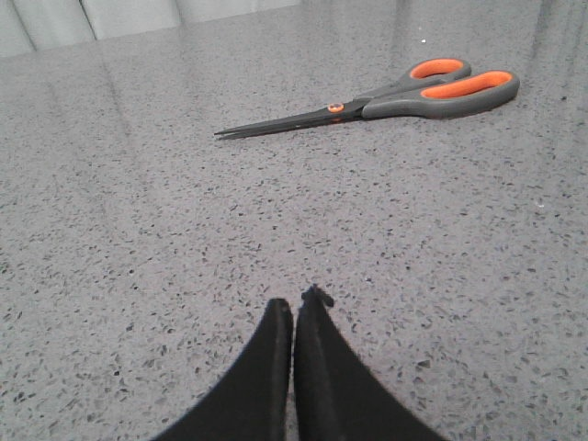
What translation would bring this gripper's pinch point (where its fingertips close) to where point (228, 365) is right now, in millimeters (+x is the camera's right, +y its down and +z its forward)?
(-22, 23, 39)

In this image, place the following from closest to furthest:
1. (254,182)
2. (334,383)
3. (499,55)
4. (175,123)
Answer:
(334,383) < (254,182) < (175,123) < (499,55)

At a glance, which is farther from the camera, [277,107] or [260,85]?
[260,85]

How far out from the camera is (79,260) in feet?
0.692

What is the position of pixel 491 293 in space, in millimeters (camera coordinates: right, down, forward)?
(72, 33, 167)

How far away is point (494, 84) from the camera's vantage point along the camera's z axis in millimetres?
304

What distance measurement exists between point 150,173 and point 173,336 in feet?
0.420

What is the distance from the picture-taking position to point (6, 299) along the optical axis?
0.195 metres

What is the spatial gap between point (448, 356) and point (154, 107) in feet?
0.942

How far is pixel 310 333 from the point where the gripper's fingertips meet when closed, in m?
0.024

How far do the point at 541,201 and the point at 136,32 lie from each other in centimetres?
50.2

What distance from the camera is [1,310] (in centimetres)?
19.0

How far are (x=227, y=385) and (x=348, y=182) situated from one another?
17.2 cm

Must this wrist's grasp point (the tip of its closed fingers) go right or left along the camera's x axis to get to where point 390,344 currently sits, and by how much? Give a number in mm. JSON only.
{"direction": "right", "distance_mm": 33}

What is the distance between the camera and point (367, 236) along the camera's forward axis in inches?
7.87

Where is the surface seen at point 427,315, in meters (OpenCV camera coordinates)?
(0.048, 0.040, 0.162)

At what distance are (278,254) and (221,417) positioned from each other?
0.132 meters

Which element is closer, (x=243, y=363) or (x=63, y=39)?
(x=243, y=363)

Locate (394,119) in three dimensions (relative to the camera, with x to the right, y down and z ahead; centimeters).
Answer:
(6.4, -5.3, 29.1)

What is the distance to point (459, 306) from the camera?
16.4 centimetres

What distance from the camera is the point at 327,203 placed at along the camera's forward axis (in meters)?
0.223

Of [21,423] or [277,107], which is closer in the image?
[21,423]

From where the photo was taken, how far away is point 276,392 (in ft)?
0.238

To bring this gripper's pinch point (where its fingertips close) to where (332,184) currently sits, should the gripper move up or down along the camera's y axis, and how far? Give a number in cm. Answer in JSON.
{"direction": "up", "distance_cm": 4.3}

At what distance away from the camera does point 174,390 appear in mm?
150

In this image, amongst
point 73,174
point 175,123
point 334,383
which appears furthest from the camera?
point 175,123
